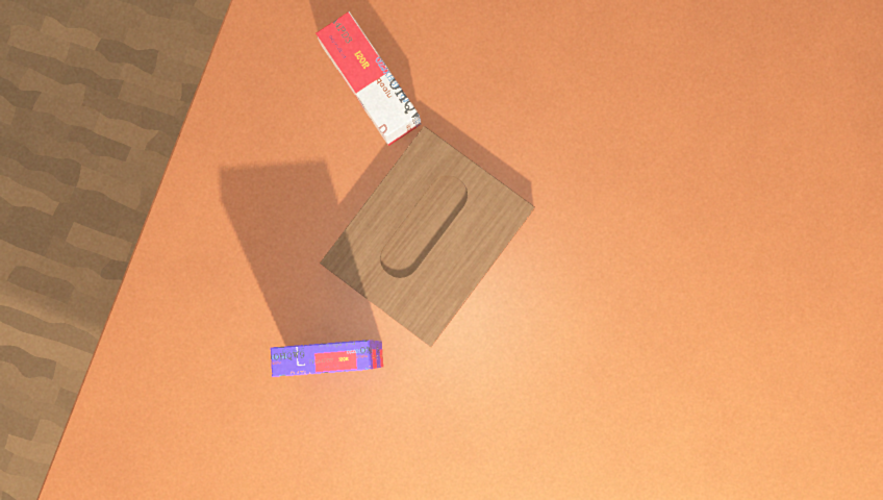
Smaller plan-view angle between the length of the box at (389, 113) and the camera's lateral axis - 56°
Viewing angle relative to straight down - 6°
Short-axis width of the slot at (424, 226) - 3 centimetres
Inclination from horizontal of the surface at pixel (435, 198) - 0°
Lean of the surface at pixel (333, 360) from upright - 90°
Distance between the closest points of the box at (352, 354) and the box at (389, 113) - 13 centimetres
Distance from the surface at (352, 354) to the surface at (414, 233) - 11 centimetres
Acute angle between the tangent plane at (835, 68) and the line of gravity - 90°
